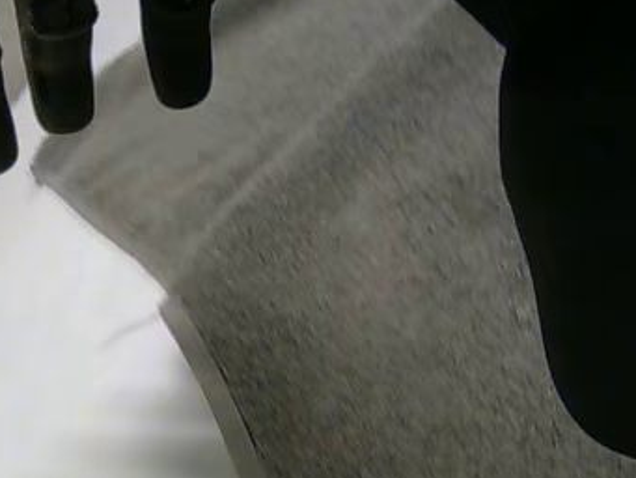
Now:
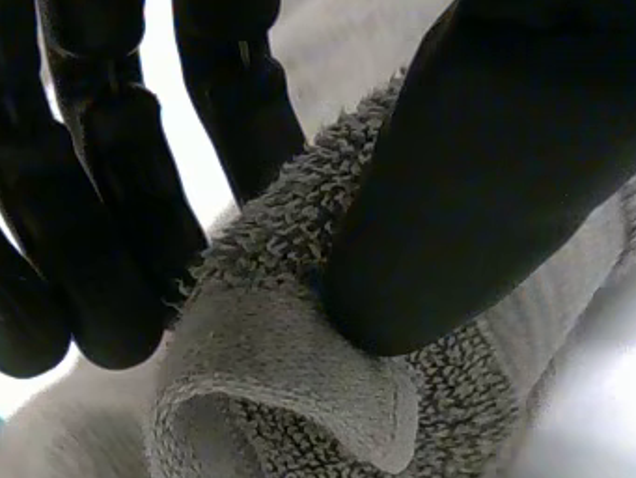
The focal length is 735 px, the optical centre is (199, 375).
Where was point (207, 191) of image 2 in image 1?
[117, 359]
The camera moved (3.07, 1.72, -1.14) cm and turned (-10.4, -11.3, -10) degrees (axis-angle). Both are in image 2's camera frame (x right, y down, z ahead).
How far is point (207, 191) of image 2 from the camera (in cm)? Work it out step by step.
Match in image 1: (117, 359)
Lens distortion: small
With the camera's turn undone = (117, 359) rotated by (10.4, 11.3, 10) degrees = (278, 222)
Disparity in x = 278 - 207 = 71 px
Pixels from centre = 278 - 199 = 79 px
Depth = (focal length · move right - pixels from centre · move ahead) / disparity = (735 · 3.07 - 79 · (-1.14)) / 71 = (2256.45 - (-90.06)) / 71 = 2346.51 / 71 = 33.0 cm
